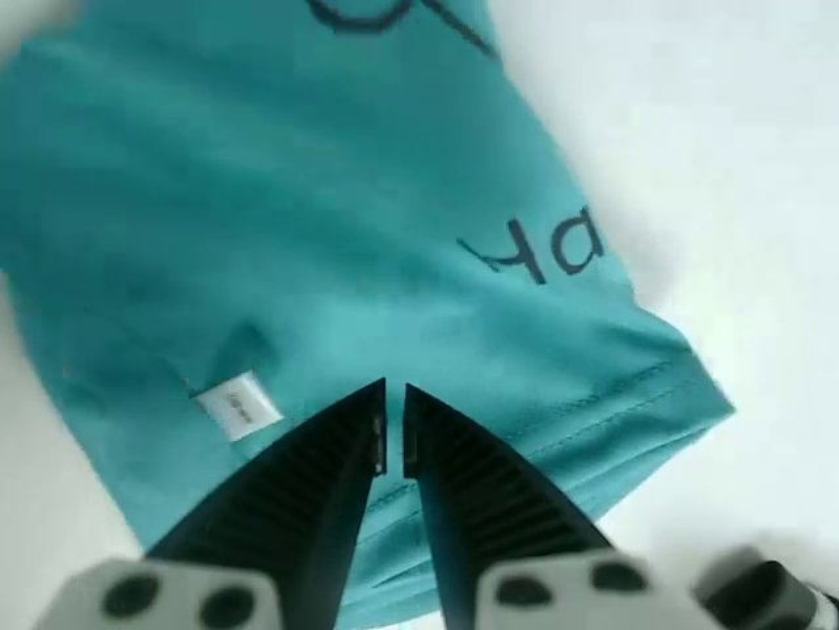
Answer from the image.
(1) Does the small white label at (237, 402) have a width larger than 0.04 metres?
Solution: no
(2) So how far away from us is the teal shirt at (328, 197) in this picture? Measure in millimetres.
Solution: approx. 155 millimetres
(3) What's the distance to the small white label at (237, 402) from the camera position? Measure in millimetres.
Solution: approx. 166 millimetres
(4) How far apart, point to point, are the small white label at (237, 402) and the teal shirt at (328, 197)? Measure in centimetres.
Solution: approx. 6.3 centimetres
